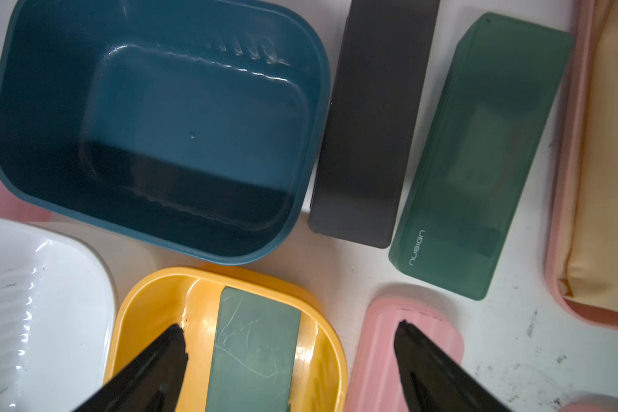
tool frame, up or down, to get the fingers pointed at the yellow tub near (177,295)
Down
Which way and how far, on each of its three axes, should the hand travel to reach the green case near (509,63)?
16.5 cm right; 9.9 cm up; 13.9 cm forward
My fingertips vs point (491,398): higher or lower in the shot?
Higher
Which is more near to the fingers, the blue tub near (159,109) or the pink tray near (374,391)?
The pink tray
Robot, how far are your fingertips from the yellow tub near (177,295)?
About 16.0 cm
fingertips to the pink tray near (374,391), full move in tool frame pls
7.1 cm right; 13.1 cm down; 4.7 cm forward
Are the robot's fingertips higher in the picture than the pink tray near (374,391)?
Yes
